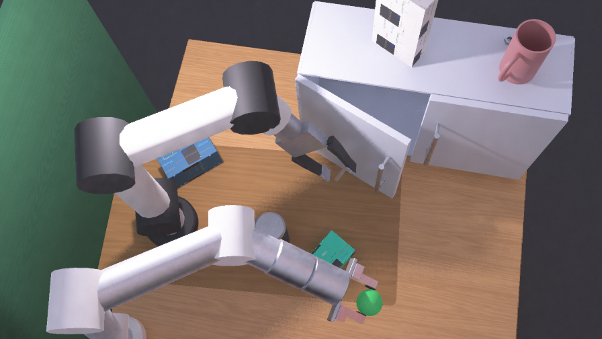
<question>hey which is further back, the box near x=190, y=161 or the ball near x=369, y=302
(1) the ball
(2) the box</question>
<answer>(2) the box</answer>
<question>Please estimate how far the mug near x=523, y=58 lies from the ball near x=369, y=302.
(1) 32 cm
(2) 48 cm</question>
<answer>(2) 48 cm</answer>
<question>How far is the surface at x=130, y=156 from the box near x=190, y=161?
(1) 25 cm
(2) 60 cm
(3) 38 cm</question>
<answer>(3) 38 cm</answer>
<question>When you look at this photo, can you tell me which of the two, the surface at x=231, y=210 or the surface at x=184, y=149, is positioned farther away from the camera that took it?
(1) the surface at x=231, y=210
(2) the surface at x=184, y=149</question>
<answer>(2) the surface at x=184, y=149</answer>
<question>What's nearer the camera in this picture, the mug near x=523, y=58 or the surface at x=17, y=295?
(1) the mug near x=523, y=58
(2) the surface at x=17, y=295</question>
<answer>(1) the mug near x=523, y=58</answer>
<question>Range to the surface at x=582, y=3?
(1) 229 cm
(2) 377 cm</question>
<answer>(1) 229 cm</answer>
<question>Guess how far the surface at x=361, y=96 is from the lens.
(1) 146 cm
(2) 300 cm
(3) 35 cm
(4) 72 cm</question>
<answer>(1) 146 cm</answer>
